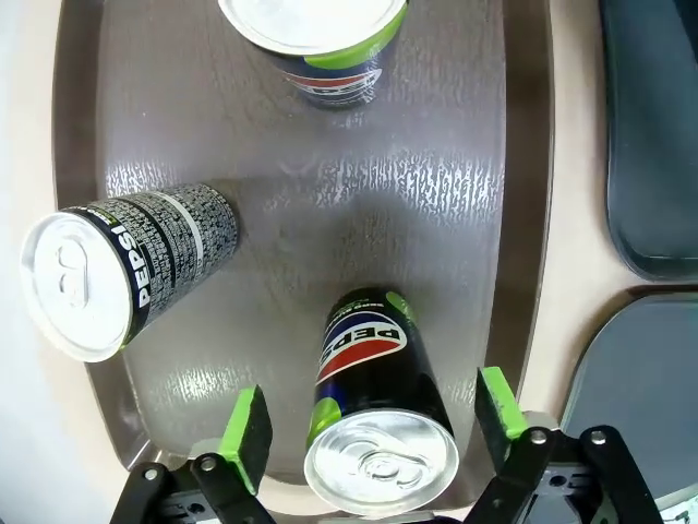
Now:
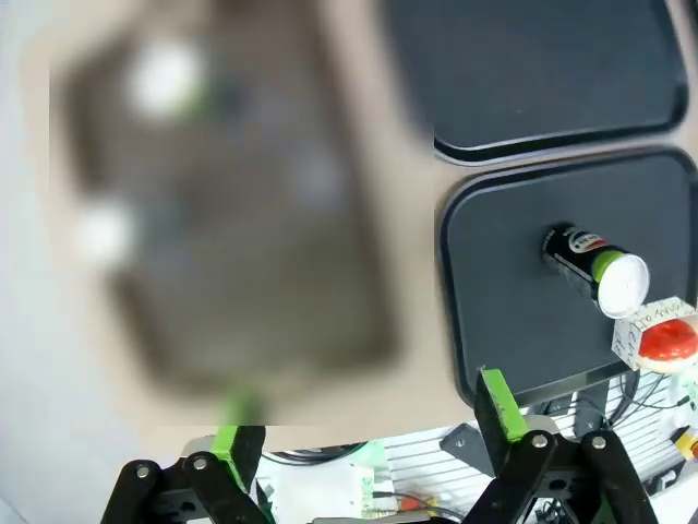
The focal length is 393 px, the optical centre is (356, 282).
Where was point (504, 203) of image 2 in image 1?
[650, 332]
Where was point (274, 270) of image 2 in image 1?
hidden
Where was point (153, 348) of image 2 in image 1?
[128, 406]
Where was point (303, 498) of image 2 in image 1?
out of view
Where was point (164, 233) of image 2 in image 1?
hidden
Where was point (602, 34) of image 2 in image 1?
out of view
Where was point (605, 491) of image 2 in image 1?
on the gripper
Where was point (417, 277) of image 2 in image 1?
[528, 404]
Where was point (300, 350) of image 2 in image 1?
hidden
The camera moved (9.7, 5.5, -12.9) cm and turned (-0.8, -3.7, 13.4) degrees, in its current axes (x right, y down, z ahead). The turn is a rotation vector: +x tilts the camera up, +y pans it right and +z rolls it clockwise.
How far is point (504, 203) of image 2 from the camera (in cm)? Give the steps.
Match in image 1: (650, 332)
Lens distortion: too large to triangulate
Depth ≈ 35.0 cm
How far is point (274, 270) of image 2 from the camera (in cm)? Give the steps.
Match in image 1: hidden, so can't triangulate
Depth ≈ 37.2 cm
